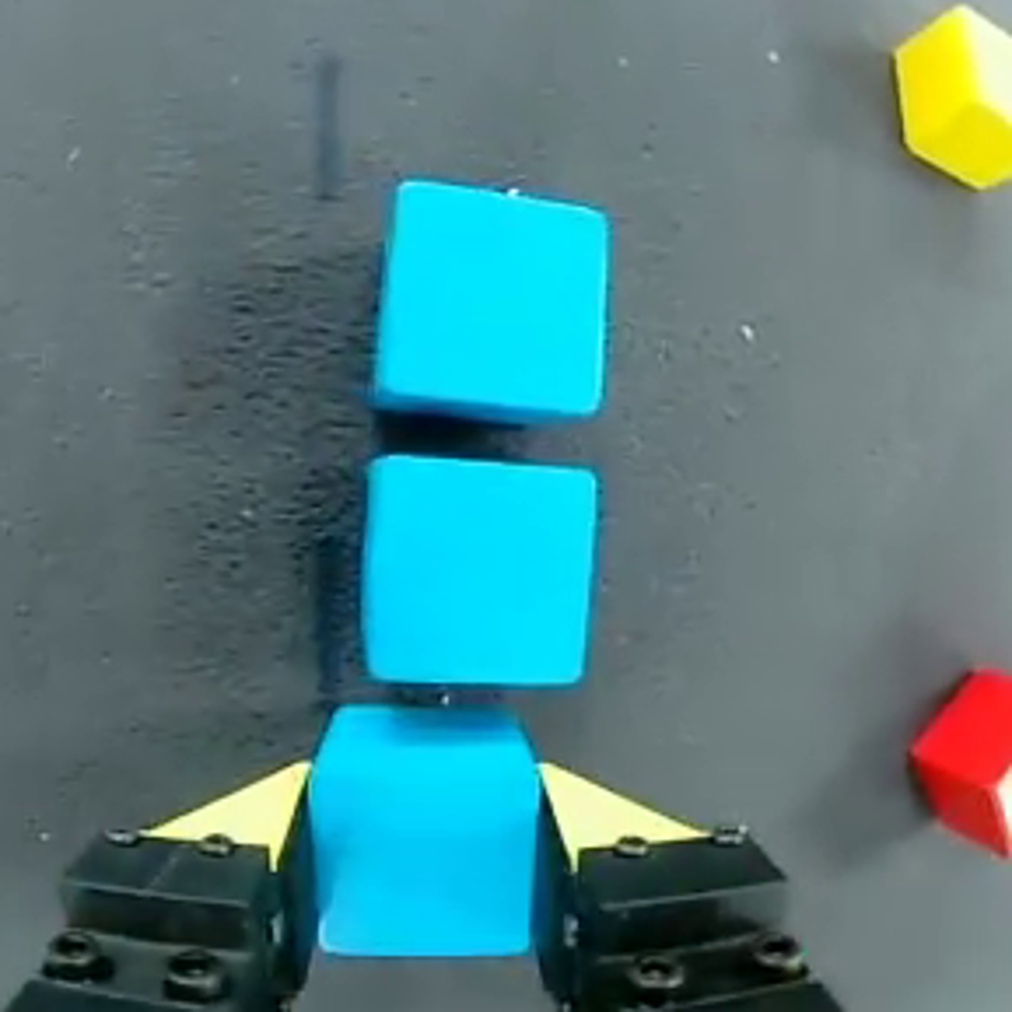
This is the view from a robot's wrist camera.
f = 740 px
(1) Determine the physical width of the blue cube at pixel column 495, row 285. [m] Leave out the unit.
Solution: 0.031
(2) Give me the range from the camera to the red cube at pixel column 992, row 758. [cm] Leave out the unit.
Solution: 11.7
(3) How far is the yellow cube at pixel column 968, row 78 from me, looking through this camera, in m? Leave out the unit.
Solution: 0.108
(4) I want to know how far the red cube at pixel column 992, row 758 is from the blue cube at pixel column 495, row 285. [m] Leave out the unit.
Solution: 0.144
